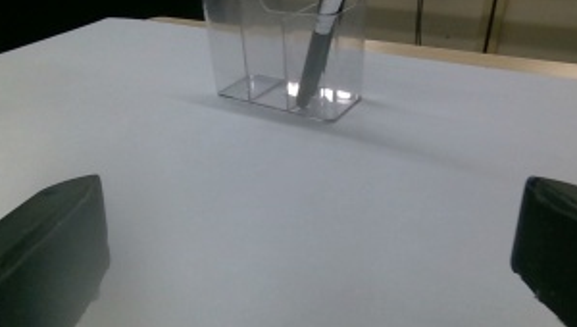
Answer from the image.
what depth is point [191, 179] at
(in metres)
Estimated at 0.281 m.

Need to know if point [135, 8] is further from the camera than point [483, 120].
Yep.

Point [191, 179] and point [122, 100]: distance, in metres?
Straight line: 0.167 m.

Estimate the distance between the camera and point [258, 22]. (in metres)
It's 0.324 m away.

